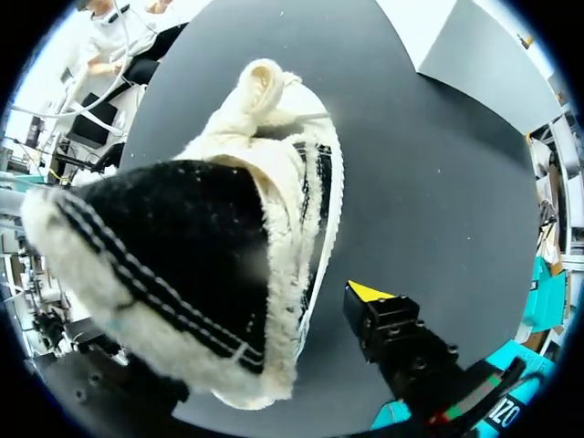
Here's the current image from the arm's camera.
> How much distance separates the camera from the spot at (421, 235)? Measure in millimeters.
137 millimeters
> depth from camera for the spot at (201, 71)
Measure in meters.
0.167 meters
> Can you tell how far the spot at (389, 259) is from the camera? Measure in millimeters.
139 millimeters
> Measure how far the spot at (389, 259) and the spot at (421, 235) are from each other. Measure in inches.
1.4 inches
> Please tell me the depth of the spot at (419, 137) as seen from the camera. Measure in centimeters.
14.2 centimeters
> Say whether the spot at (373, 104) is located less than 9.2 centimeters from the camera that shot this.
No
